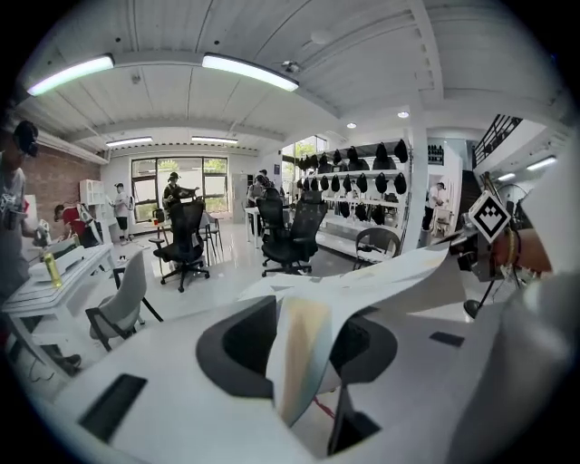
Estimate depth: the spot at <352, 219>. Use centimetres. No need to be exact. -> Roughly 201 cm from the viewpoint.
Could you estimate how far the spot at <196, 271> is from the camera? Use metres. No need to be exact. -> It's roughly 1.57 m from the lens.
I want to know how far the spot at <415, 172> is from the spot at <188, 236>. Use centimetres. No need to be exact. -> About 314 cm, straight-line.
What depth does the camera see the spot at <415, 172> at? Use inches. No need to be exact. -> Close to 60 in.
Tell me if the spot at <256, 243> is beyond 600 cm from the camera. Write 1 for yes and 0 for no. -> 0
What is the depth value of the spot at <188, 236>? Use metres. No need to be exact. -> 1.35 m, roughly.
